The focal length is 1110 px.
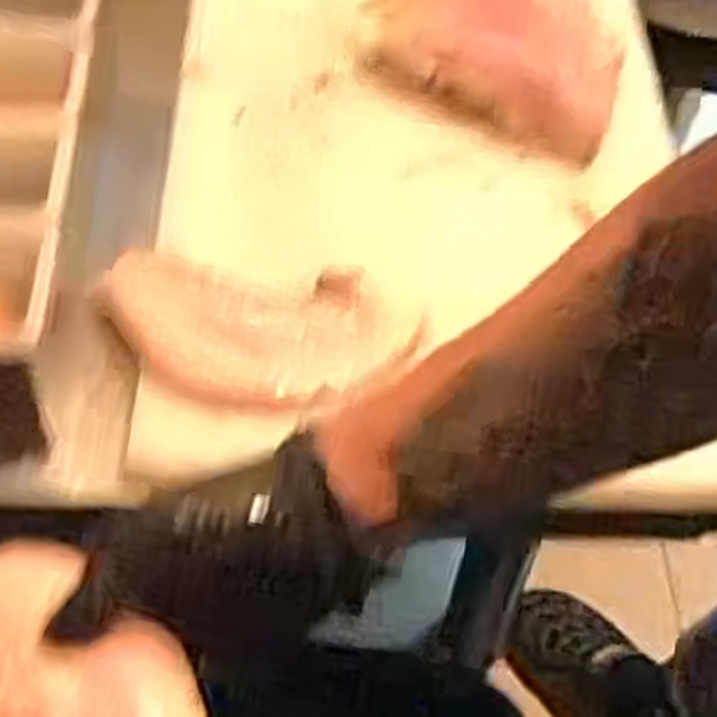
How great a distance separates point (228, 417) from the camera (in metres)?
0.537

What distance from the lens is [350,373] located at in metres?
0.547

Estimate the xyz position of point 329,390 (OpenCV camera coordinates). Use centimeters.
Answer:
(-1.4, 1.6, 54.1)

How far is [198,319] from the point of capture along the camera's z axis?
557 mm

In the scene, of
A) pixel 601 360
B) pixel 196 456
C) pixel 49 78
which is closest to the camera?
pixel 601 360

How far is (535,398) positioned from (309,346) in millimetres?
178

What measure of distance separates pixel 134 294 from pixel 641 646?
83.0cm

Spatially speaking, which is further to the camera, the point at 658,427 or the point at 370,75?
the point at 370,75

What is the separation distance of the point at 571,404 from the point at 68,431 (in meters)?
0.251

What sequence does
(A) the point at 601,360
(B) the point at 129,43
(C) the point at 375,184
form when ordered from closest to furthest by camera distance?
(A) the point at 601,360, (C) the point at 375,184, (B) the point at 129,43

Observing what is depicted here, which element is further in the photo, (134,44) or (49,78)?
(134,44)

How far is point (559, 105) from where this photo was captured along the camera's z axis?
2.159 feet

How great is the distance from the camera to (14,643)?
41.0 cm

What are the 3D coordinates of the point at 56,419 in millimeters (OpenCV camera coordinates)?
(-145, 29, 526)

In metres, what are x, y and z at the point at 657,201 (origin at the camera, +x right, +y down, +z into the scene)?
(0.099, -0.052, 0.379)

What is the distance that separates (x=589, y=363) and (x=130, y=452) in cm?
24.0

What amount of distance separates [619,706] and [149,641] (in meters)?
0.925

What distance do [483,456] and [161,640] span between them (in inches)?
5.57

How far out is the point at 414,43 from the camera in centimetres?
68.8

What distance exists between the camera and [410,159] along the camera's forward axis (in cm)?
65.2

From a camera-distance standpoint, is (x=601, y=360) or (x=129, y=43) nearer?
(x=601, y=360)

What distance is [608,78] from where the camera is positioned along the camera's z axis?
2.106ft

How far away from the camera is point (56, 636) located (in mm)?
415
